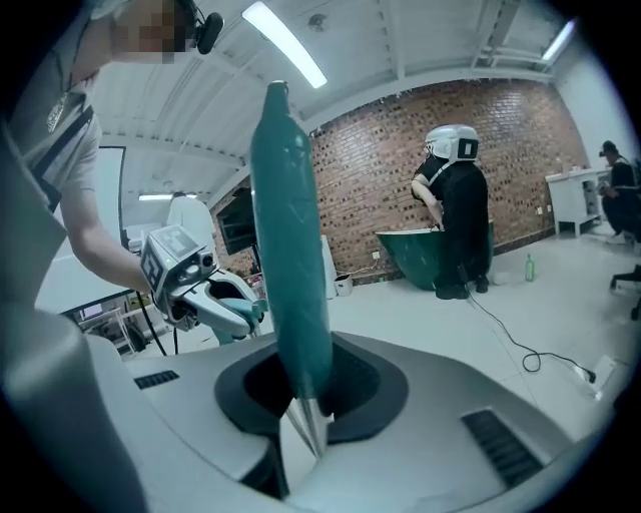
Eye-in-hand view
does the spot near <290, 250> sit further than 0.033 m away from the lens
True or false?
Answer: True
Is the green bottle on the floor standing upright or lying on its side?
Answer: The green bottle is standing upright.
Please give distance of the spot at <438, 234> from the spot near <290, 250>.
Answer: 1.39 m
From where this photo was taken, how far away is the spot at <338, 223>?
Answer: 2.03 m
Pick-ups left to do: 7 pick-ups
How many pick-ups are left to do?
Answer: There are 7 pick-ups left to do.
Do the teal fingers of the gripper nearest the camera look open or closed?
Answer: They look closed.
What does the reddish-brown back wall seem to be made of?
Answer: Brick
